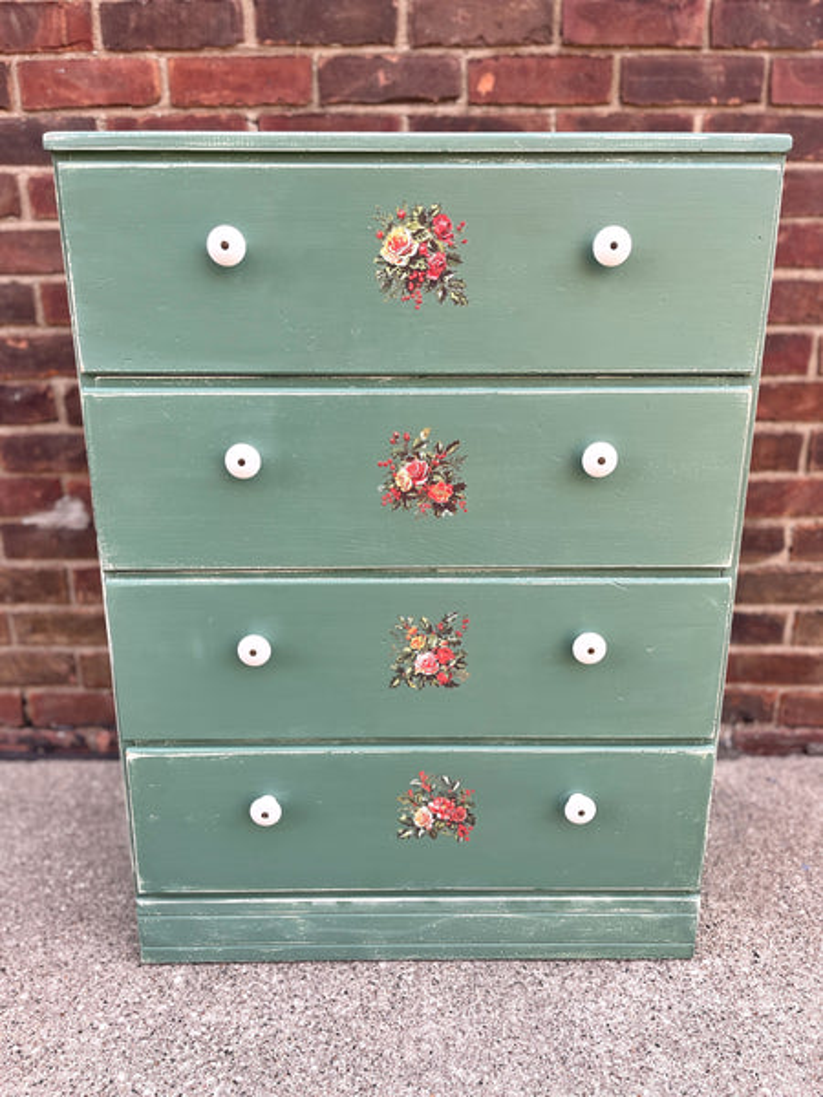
**How far from the dresser base plinth seen at [412, 927] is the wooden top edge seen at [434, 141]? In metres, please. Number only.**
0.92

**What is the distance between the camera and the top drawer seen at [425, 213]? In metres, please. Number only.**
1.32

**the depth at the wooden top edge? In metres, please. Number only.**
1.30

**Could you work out the distance between the green painted chest of drawers seen at [419, 529] and the surface at [639, 249]? In metres, please. Number only.**
0.38

**Estimate how far from the lens the green painted chest of drawers is. In metres, please. Number only.**
1.42

